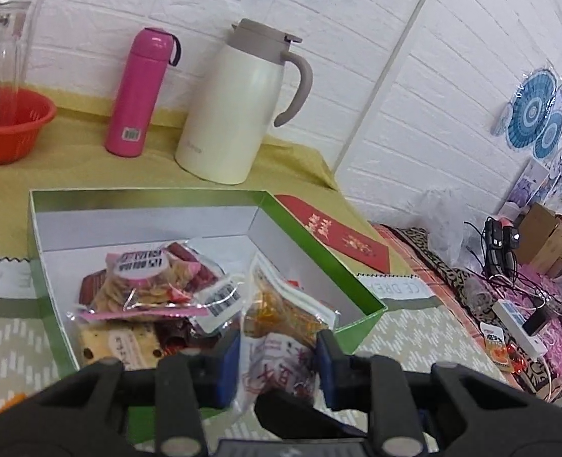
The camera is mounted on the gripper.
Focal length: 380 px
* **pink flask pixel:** x=140, y=91
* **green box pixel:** x=323, y=258
